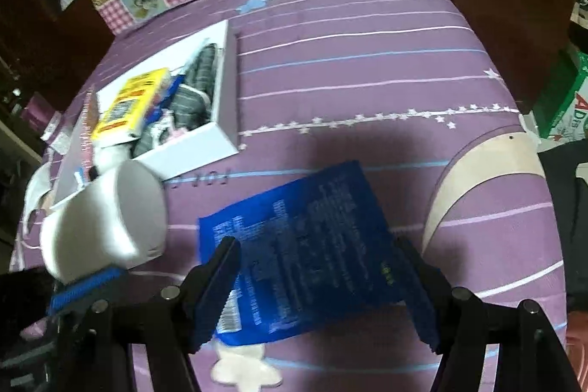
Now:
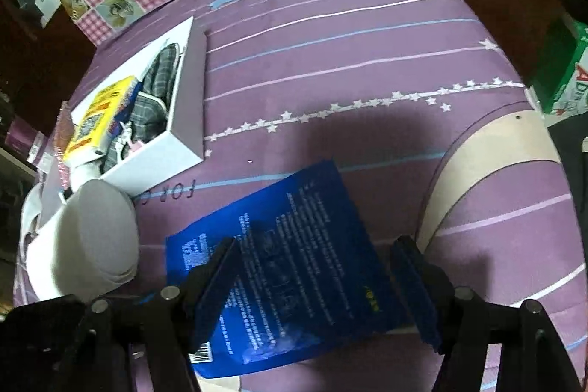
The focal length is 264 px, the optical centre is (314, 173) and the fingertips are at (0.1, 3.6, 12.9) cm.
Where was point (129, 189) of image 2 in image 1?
[161, 173]
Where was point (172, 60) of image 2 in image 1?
[212, 58]
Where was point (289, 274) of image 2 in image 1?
[318, 251]
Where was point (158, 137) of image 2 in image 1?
[203, 126]
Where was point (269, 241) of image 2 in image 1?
[301, 223]
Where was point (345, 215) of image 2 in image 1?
[368, 205]
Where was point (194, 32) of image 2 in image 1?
[229, 35]
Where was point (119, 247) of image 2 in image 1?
[150, 225]
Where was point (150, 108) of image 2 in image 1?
[195, 100]
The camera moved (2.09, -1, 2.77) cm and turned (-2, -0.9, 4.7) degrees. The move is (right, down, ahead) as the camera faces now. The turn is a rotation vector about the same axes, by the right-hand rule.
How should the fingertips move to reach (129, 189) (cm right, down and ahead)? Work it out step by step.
Same point in image 1: (161, 173)
Lens distortion: too large to triangulate
Depth ~ 17.4 cm
Right of the camera ~ -14.9 cm
Down from the camera ~ 1.3 cm
From the fingertips = (right, down, depth) - fingertips = (-14.9, 1.3, 17.4) - (0.1, 3.6, 12.9) = (-15.0, -2.3, 4.5) cm
Between the fingers? no
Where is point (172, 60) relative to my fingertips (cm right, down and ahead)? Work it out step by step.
Same point in image 1: (212, 58)
Lens distortion: too large to triangulate
Depth ~ 18.1 cm
Right of the camera ~ -11.8 cm
Down from the camera ~ -9.4 cm
From the fingertips = (right, down, depth) - fingertips = (-11.8, -9.4, 18.1) - (0.1, 3.6, 12.9) = (-11.9, -13.0, 5.2) cm
Between the fingers? no
